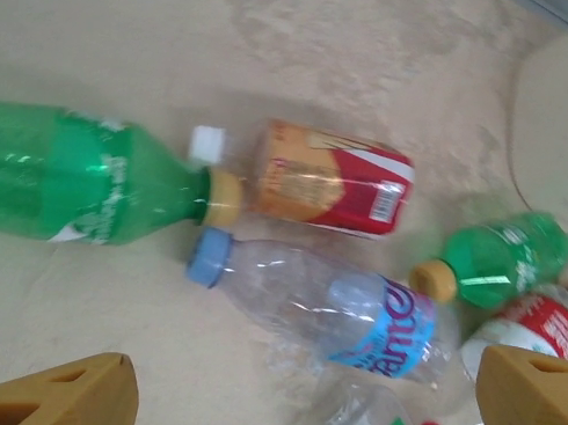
In the picture, does the path from the lime-labelled bottle seen at column 490, row 262 to the blue label seen at column 392, row 349 go down or up?
Down.

Say right or left: where are the gripper jaws relative to the blue label seen at column 392, row 349 in the photo?
Left.

To reach the blue label seen at column 392, row 349, does the lime-labelled bottle seen at column 490, row 262 need to go left or right, judging by the image?
Left.

Would going 10 cm forward leave the gripper's fingertips short of the lime-labelled bottle seen at column 490, row 262? Return a boolean.
True

